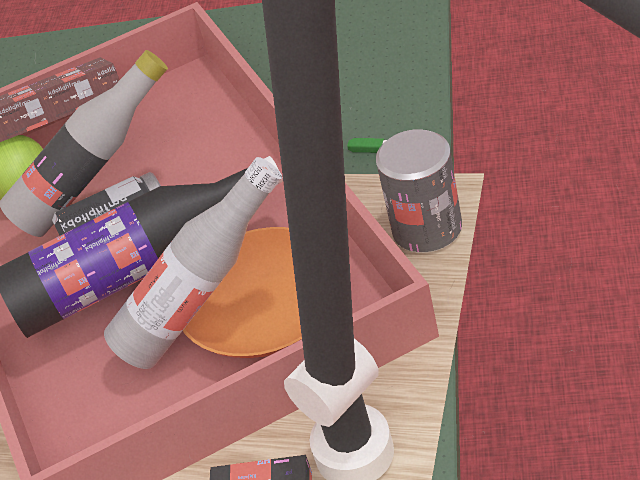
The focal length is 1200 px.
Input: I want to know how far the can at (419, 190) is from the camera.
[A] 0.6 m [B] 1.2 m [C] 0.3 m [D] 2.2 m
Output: B
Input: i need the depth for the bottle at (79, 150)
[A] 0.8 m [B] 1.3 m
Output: B
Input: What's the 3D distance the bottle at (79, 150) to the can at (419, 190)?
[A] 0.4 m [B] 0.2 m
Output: A
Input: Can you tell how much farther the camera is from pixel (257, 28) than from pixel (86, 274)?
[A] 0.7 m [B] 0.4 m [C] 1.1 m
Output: B
